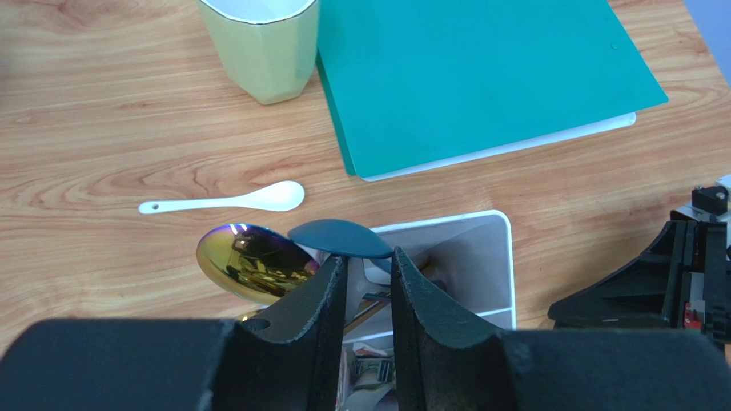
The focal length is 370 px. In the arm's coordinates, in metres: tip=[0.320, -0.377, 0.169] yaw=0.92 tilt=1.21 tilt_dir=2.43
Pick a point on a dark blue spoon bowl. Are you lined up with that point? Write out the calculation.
Dark blue spoon bowl: pixel (338, 238)
Going straight down, the gripper lands at: (368, 256)
Gap right in the picture ≈ -0.013 m
Gap up in the picture ≈ 0.004 m
Picture right, in the arm's axes = (cos(yaw), sin(yaw)) = (cos(0.92), sin(0.92)) = (0.606, 0.796)
Picture up, in the arm's axes = (-sin(yaw), cos(yaw)) = (-0.796, 0.606)
Move = gap right × picture right + gap up × picture up = -0.013 × (0.606, 0.796) + 0.004 × (-0.796, 0.606) = (-0.011, -0.008) m
New position = tip + move = (0.320, -0.377) + (-0.011, -0.008) = (0.309, -0.385) m
Length of the move = √((-0.011)² + (-0.008)²) = 0.014 m
Lined up (within 0.02 m)? 0.014 < 0.02, so yes
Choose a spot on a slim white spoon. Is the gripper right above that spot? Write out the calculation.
Slim white spoon: pixel (223, 201)
Going straight down, the gripper lands at: (368, 256)
Gap right in the picture ≈ -0.095 m
Gap up in the picture ≈ 0.070 m
Picture right, in the arm's axes = (cos(yaw), sin(yaw)) = (cos(0.92), sin(0.92)) = (0.606, 0.796)
Picture up, in the arm's axes = (-sin(yaw), cos(yaw)) = (-0.796, 0.606)
Move = gap right × picture right + gap up × picture up = -0.095 × (0.606, 0.796) + 0.070 × (-0.796, 0.606) = (-0.113, -0.033) m
New position = tip + move = (0.320, -0.377) + (-0.113, -0.033) = (0.207, -0.410) m
Length of the move = √((-0.113)² + (-0.033)²) = 0.118 m
Lined up (within 0.02 m)? 0.118 ≥ 0.02, so no
